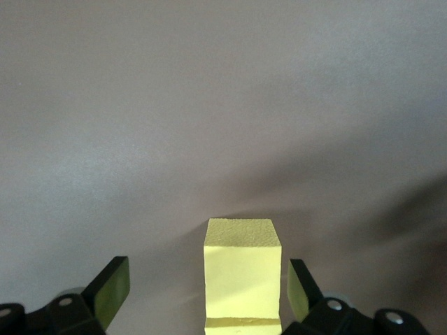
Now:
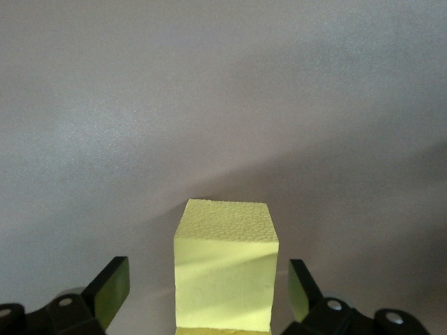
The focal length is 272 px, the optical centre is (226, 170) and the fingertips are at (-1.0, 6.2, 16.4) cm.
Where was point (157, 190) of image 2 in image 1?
[183, 212]
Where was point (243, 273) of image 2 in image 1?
[256, 272]
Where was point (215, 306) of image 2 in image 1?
[235, 300]
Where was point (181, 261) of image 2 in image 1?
[209, 265]
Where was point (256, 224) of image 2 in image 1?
[263, 234]
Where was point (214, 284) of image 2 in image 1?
[234, 281]
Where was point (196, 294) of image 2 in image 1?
[221, 290]
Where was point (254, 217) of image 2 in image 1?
[262, 229]
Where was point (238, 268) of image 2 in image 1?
[252, 268]
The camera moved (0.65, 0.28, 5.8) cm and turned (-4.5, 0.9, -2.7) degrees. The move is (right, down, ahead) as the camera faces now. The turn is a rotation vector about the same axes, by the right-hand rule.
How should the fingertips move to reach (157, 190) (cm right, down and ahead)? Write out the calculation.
In image 1: (183, 212)
Lens distortion: small
Corrected for the turn = (183, 212) rotated by (4.5, -0.9, 2.7) degrees = (178, 188)
Shift in x = 178 − 157 = 21 px
Pixels from centre = 178 − 226 = -48 px
Depth = (focal length × move right − pixels from centre × move ahead) ÷ shift = (272 × 0.65 − (-48) × 5.8) ÷ 21 = (176.8 − (-278.4)) ÷ 21 = 455.2 ÷ 21 = 21.7 cm
Right of the camera = (x − centre x) × depth ÷ focal length = (157 − 226) × 21.7 ÷ 272 = -5.5 cm
Down from the camera = (y − centre y) × depth ÷ focal length = (190 − 170) × 21.7 ÷ 272 = 1.6 cm
Offset = (right, down, depth) − fingertips = (-5.5, 1.6, 21.7) − (-1.0, 6.2, 16.4) = (-4.5, -4.6, 5.3) cm
Between the fingers? no
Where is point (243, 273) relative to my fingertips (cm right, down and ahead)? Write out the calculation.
In image 1: (256, 272)
Lens distortion: small
Corrected for the turn = (256, 272) rotated by (4.5, -0.9, 2.7) degrees = (247, 249)
Shift in y = 249 − 273 = -24 px
Pixels from centre = 249 − 170 = 79 px
Depth = (focal length × move down − pixels from centre × move ahead) ÷ shift = (272 × 0.28 − 79 × 5.8) ÷ (-24) = (76.16 − 458.2) ÷ (-24) = -382.04 ÷ (-24) = 15.9 cm
Right of the camera = (x − centre x) × depth ÷ focal length = (243 − 226) × 15.9 ÷ 272 = 1.0 cm
Down from the camera = (y − centre y) × depth ÷ focal length = (273 − 170) × 15.9 ÷ 272 = 6.0 cm
Offset = (right, down, depth) − fingertips = (1.0, 6.0, 15.9) − (-1.0, 6.2, 16.4) = (2.0, -0.2, -0.5) cm
Between the fingers? maybe
